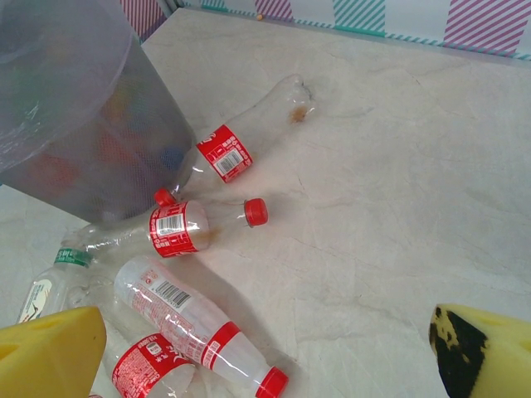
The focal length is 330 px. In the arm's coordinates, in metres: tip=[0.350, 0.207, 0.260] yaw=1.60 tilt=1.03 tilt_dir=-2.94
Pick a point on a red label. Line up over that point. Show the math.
Red label: at (224, 151)
Going straight down, the gripper lands at: (339, 375)
Gap right in the picture ≈ -0.102 m
Gap up in the picture ≈ 0.237 m
Picture right, in the arm's axes = (cos(yaw), sin(yaw)) = (cos(1.60), sin(1.60)) = (-0.029, 1.000)
Picture up, in the arm's axes = (-sin(yaw), cos(yaw)) = (-1.000, -0.029)
Move = gap right × picture right + gap up × picture up = -0.102 × (-0.029, 1.000) + 0.237 × (-1.000, -0.029) = (-0.234, -0.109) m
Target = tip + move = (0.350, 0.207) + (-0.234, -0.109) = (0.116, 0.098) m
Distance to move = √((-0.234)² + (-0.109)²) = 0.258 m
Already lined up (within 0.02 m)? 0.258 ≥ 0.02, so no
